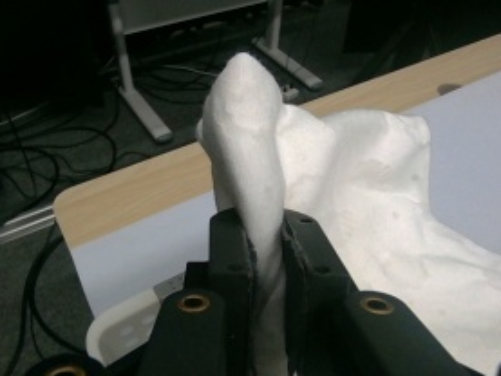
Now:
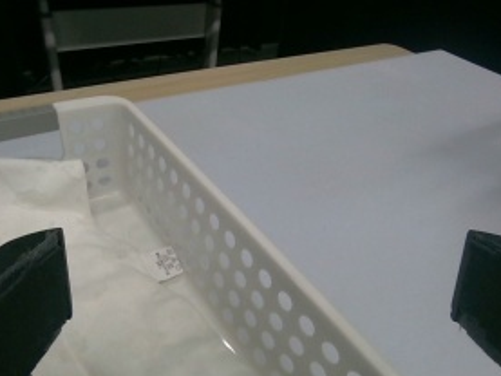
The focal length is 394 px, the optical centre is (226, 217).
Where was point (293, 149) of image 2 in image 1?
[448, 211]
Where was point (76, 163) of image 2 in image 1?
hidden
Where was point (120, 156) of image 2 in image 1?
hidden
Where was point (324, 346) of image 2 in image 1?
out of view
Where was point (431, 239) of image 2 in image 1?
out of view
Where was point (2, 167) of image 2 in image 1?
hidden
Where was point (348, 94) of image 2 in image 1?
[486, 126]
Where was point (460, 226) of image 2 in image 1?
out of view
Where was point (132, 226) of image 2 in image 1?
hidden
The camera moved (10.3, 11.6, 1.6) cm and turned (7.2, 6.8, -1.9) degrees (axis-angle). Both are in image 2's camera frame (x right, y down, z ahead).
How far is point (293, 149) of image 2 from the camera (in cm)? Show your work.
Match in image 1: (448, 211)
Lens distortion: small
Without the rotation = (448, 211) rotated by (-7.2, -6.8, 1.9) degrees = (391, 266)
Disparity in y = 266 − 149 = 117 px
Pixels from centre = 266 − 217 = 49 px
Depth = (focal length × move down − pixels from centre × move ahead) ÷ disparity = (394 × 11.6 − 49 × 1.6) ÷ 117 = (4570.4 − 78.4) ÷ 117 = 4492 ÷ 117 = 38.4 cm
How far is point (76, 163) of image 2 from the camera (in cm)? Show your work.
Match in image 1: hidden, so can't triangulate
Estimated depth ≈ 25.5 cm
